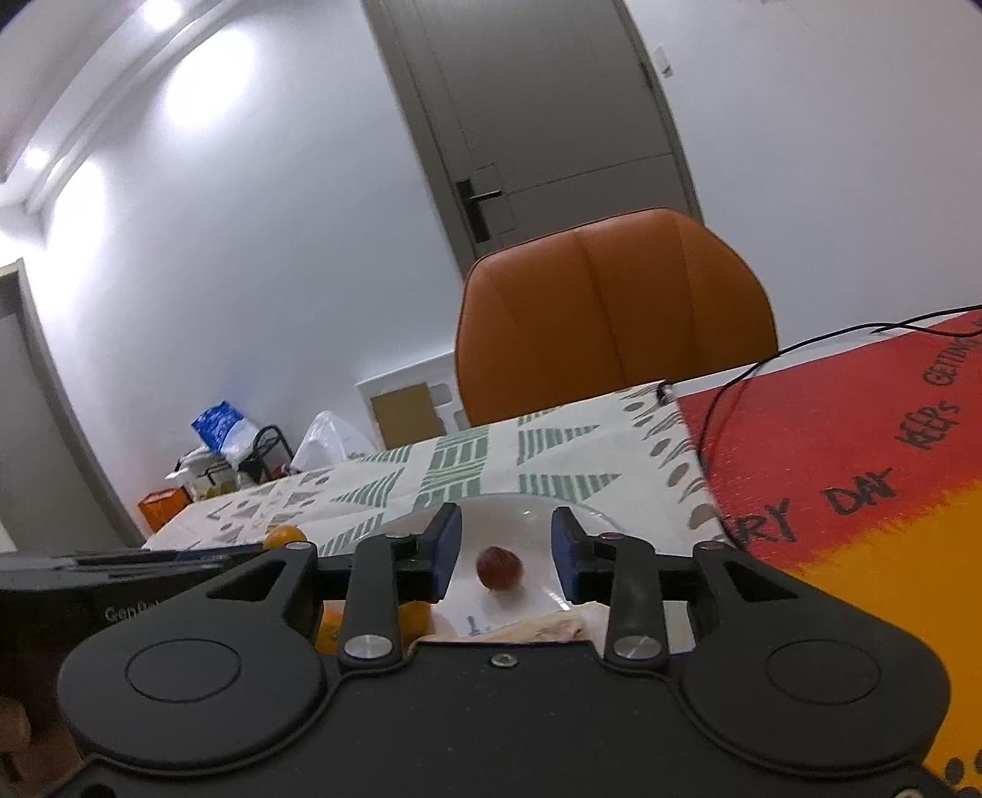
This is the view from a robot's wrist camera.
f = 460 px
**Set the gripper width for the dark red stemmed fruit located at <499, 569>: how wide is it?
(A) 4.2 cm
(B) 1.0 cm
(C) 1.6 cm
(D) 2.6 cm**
D

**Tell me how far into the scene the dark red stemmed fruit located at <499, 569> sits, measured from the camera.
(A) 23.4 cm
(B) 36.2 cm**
A

